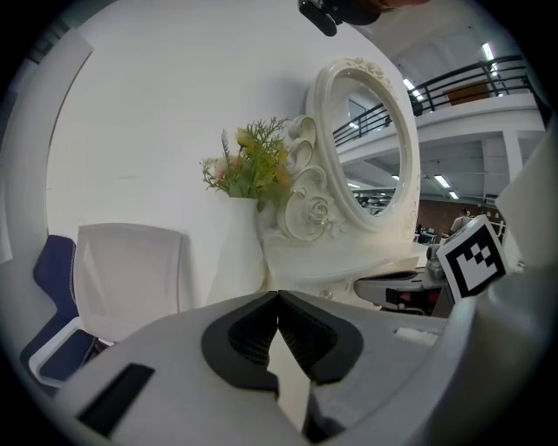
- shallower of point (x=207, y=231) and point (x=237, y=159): Point (x=237, y=159)
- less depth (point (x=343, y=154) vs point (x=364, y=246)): Point (x=364, y=246)
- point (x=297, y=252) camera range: 0.324 m
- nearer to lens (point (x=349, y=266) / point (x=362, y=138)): Point (x=349, y=266)
